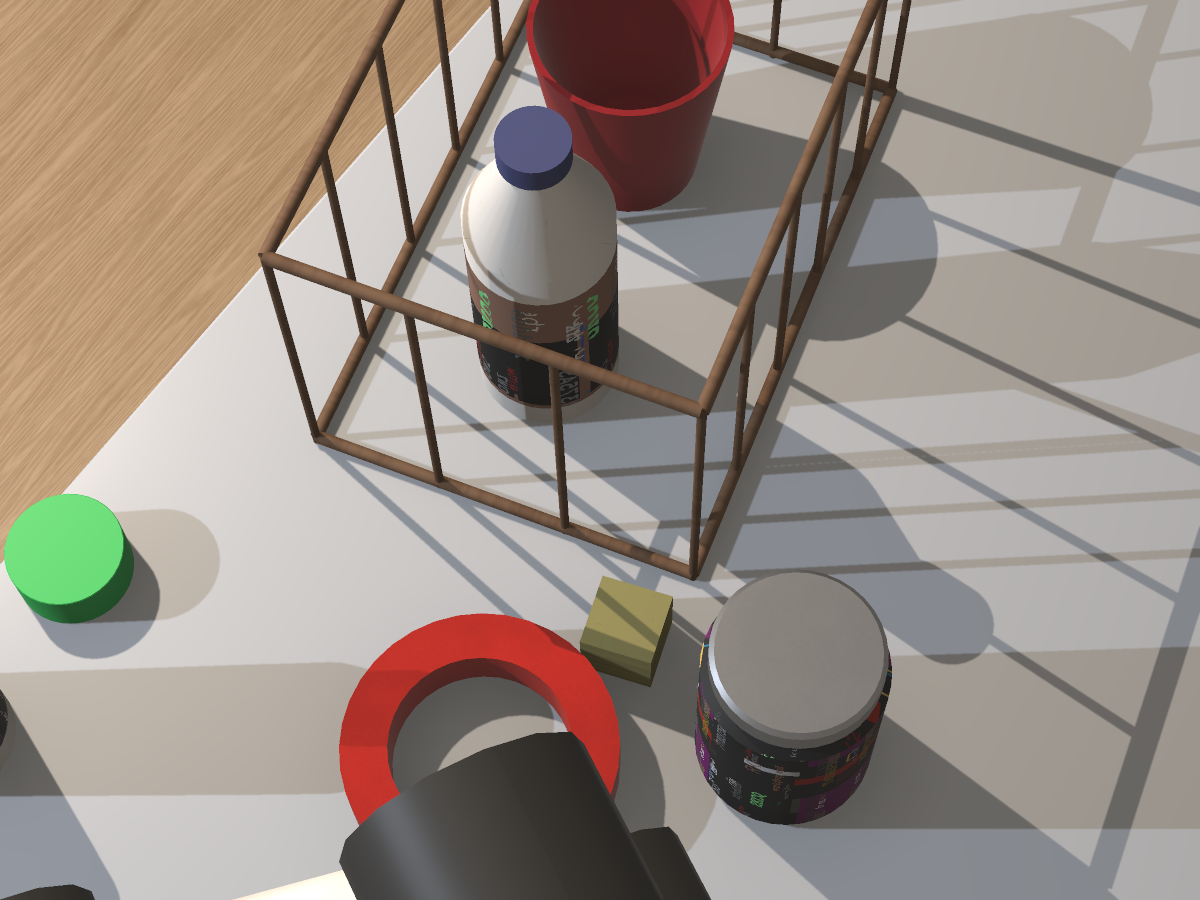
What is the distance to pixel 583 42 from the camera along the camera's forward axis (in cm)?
110.6

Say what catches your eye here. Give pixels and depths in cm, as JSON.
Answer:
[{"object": "block", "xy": [627, 630], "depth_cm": 101.1}, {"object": "cup", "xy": [633, 75], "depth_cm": 113.6}]

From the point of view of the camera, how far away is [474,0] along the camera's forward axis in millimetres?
2055

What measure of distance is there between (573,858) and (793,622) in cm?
28.6

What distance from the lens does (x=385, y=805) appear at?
661mm

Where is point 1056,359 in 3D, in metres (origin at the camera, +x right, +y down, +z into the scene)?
(0.205, -0.041, 1.094)

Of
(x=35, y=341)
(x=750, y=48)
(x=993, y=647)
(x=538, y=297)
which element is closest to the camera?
(x=538, y=297)

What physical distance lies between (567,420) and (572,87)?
158 mm

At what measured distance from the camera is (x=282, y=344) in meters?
1.103

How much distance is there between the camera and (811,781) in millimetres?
947

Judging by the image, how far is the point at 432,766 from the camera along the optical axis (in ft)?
3.347

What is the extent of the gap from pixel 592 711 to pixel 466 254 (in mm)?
195

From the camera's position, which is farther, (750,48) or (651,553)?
(750,48)

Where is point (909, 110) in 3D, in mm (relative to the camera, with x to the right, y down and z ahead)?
(146, -160, 1149)

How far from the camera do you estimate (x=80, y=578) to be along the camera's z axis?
1.032 m

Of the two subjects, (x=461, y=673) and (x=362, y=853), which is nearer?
(x=362, y=853)

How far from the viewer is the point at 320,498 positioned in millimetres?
1071

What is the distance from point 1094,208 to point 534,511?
0.984ft
